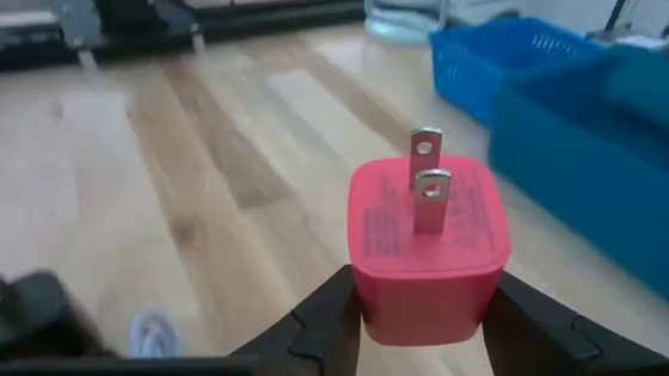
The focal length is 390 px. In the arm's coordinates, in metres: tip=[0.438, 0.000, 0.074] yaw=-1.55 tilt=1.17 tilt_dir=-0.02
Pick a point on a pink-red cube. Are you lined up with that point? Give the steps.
Pink-red cube: at (424, 250)
Going straight down, the gripper lands at: (421, 278)
Offset right in the image ~ -0.005 m
Offset up in the image ~ -0.014 m (measured parallel to the ground, though from here the point appears above the landing spot)
Image right, in the arm's axes = (cos(yaw), sin(yaw)) = (cos(-1.55), sin(-1.55)) = (0.021, -1.000)
Image up, in the arm's axes = (-sin(yaw), cos(yaw)) = (1.000, 0.021)
Move = offset right * image right + offset up * image up = -0.005 * (0.021, -1.000) + (-0.014) * (1.000, 0.021) = (-0.014, 0.005) m
Goal = tip + move = (0.438, 0.000) + (-0.014, 0.005) = (0.424, 0.005) m
Length of the move = sqrt((-0.014)**2 + 0.005**2) = 0.015 m
Lined up (within 0.02 m)? 0.015 < 0.02, so yes
